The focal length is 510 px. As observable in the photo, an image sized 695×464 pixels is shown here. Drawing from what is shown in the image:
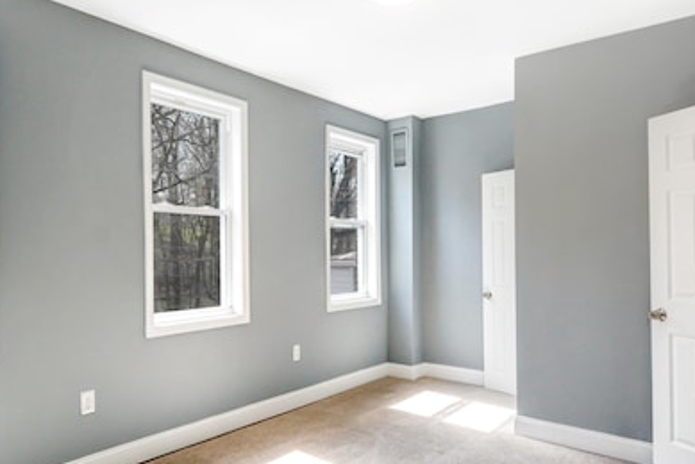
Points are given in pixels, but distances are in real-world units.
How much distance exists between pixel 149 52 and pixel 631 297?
3445 millimetres

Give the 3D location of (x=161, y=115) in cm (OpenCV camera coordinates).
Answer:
(-128, -80, 337)

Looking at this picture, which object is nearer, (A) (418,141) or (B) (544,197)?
(B) (544,197)

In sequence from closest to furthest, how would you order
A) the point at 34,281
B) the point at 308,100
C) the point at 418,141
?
the point at 34,281
the point at 308,100
the point at 418,141

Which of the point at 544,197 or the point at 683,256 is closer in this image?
the point at 683,256

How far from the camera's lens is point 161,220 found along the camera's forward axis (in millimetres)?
3335

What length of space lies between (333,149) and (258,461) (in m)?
3.02

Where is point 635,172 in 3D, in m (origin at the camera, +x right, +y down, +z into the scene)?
(1.77, -0.37, 3.52)

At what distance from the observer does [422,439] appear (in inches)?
142

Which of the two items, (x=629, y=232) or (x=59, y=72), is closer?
(x=59, y=72)

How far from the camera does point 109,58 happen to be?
9.64ft

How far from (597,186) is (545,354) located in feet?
3.92

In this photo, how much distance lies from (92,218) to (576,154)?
125 inches

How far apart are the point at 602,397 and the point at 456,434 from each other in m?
0.97

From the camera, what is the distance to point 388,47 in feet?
11.9

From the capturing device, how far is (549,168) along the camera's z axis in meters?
3.83

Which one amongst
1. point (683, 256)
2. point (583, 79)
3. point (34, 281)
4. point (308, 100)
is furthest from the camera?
point (308, 100)

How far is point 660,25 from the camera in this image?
3469mm

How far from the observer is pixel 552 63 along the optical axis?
3826mm

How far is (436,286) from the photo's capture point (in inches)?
213

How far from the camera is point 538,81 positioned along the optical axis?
12.7 feet

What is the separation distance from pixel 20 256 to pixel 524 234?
3.31m

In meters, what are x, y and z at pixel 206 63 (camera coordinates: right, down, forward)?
(-1.02, -1.20, 3.58)
